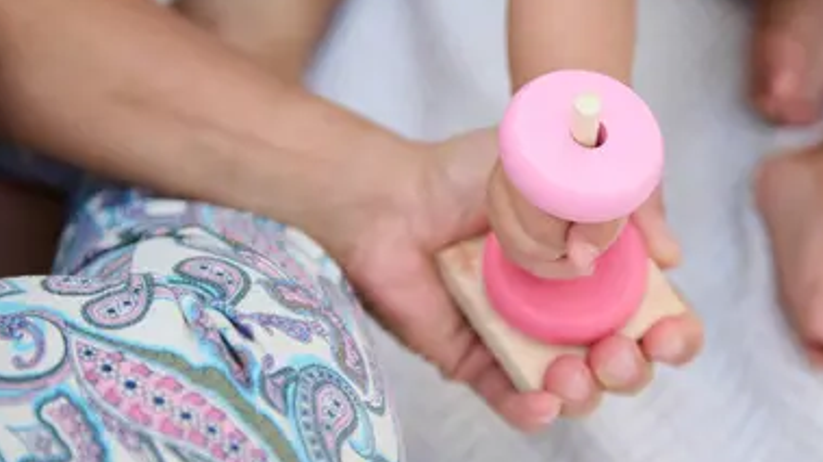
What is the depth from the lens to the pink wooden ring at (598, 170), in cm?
42.3
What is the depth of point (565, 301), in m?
0.52
